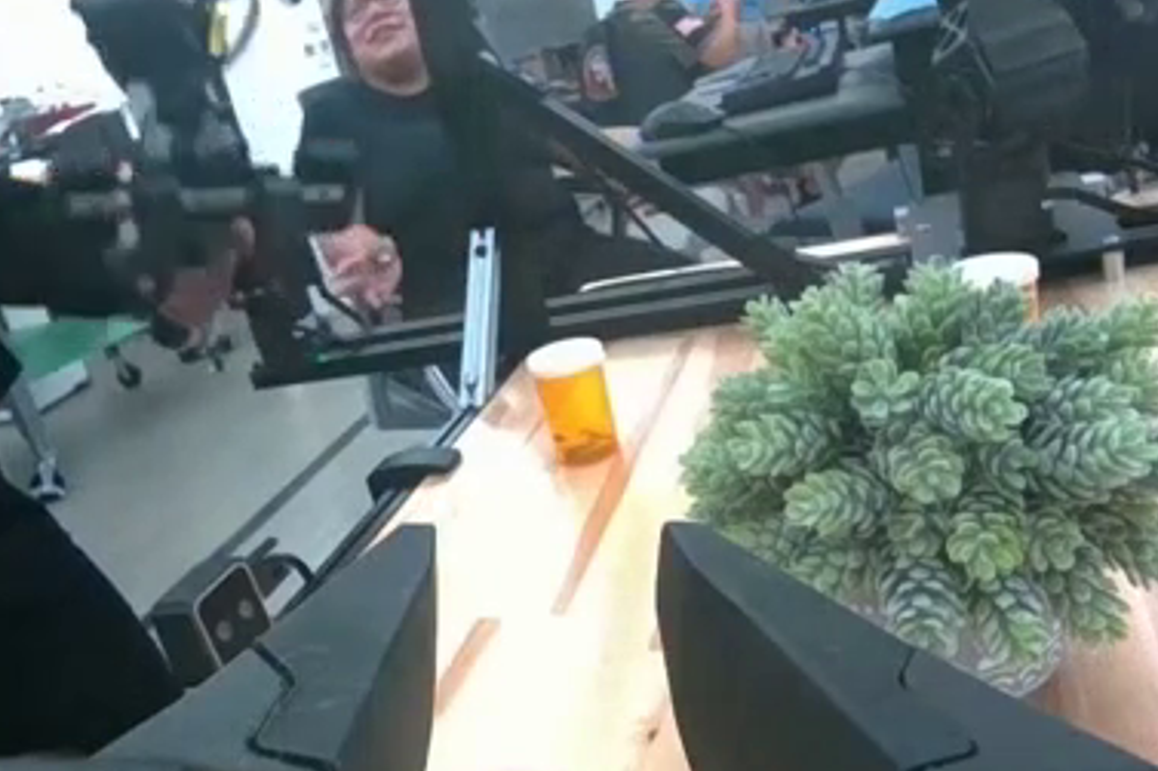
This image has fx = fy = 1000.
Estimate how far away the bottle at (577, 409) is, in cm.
60.2
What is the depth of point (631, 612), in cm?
44.5
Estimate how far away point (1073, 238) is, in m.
0.652
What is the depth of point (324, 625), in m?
0.078
